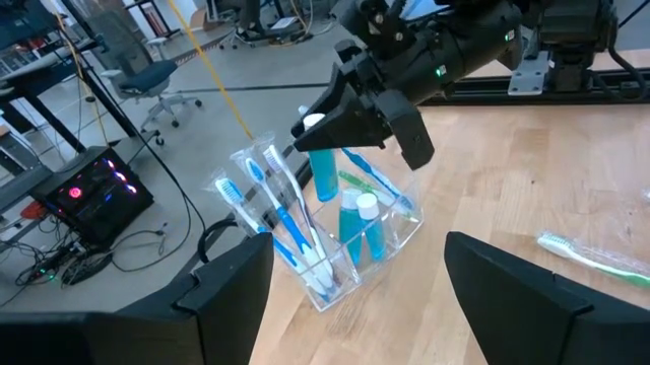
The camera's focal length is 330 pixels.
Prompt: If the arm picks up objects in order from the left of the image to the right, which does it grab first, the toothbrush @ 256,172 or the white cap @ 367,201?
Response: The toothbrush.

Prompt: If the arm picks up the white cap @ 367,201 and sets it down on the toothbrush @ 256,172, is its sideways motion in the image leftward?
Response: Yes.

